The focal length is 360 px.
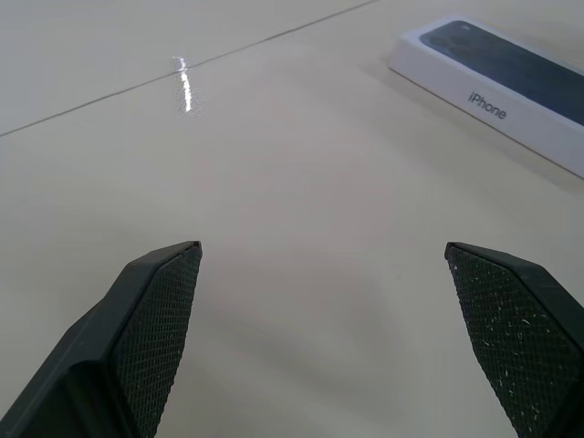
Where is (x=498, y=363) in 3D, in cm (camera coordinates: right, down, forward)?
(4.5, 3.1, 7.7)

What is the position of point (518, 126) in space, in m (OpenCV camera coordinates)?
(0.151, -0.063, 0.236)

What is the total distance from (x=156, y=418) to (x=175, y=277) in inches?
1.13

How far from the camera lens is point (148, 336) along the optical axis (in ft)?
0.22

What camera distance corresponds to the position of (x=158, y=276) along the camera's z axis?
0.238ft

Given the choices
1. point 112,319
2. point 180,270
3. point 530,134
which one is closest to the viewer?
point 112,319

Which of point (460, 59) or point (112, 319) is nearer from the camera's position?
point (112, 319)

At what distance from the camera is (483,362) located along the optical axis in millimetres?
83

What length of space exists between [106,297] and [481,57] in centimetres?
28.9

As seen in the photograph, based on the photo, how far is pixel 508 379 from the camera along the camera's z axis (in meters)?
0.07

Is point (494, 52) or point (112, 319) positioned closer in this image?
point (112, 319)

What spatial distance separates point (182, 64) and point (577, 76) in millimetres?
284

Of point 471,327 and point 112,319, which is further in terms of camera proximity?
point 471,327

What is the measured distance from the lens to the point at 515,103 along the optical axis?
23.1 cm

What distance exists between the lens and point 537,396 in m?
0.07

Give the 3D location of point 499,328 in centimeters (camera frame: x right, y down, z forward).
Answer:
(4.5, 2.3, 7.7)

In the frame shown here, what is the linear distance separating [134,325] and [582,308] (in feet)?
0.27

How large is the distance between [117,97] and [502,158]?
0.25 m

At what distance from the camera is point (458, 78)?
0.806ft

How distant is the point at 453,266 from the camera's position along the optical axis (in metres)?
0.10

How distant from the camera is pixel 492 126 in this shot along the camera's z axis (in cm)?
24.7

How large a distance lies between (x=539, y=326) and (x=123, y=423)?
76mm

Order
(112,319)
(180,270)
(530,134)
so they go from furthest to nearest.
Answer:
(530,134) → (180,270) → (112,319)
